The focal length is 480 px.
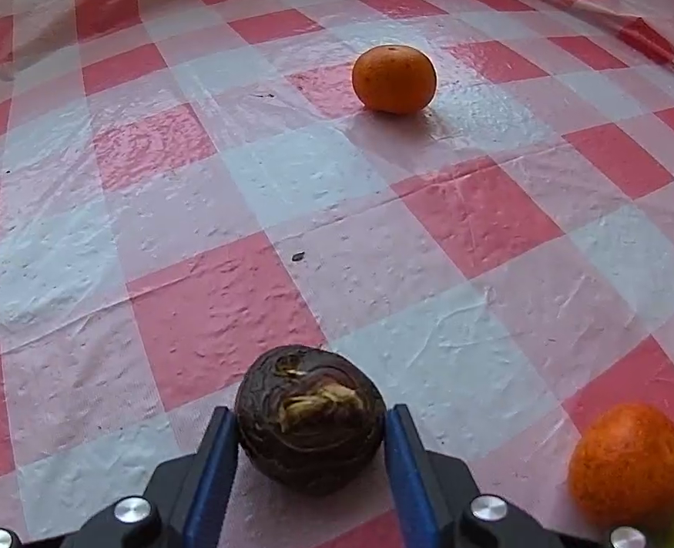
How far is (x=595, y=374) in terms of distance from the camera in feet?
0.484

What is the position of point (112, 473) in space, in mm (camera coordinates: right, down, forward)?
(-67, 60, 123)

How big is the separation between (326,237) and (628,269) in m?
0.131

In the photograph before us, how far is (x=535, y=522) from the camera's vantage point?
7.1cm

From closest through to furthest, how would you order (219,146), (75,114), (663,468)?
(663,468) → (219,146) → (75,114)

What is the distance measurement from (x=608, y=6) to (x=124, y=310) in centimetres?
48.1

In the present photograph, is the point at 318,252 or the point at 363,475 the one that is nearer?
the point at 363,475

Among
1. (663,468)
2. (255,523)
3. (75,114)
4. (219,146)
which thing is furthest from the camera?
(75,114)

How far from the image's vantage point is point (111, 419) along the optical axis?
0.438 feet

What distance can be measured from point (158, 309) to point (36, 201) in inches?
4.04

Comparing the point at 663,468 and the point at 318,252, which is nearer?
the point at 663,468

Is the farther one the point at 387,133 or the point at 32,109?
the point at 32,109

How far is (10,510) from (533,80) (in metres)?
0.350

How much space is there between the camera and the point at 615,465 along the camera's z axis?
0.101 m

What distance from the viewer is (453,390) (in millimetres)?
144

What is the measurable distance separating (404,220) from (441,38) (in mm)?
196

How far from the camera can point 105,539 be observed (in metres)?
0.064

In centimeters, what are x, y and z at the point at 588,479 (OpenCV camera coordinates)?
(6.8, 5.3, 10.5)

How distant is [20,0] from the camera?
0.296 meters

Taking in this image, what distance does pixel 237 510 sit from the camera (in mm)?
119

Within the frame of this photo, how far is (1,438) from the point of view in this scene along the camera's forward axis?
0.411 feet

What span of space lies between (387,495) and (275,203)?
121 millimetres

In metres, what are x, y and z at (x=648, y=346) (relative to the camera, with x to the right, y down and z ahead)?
(0.122, 0.026, 0.155)
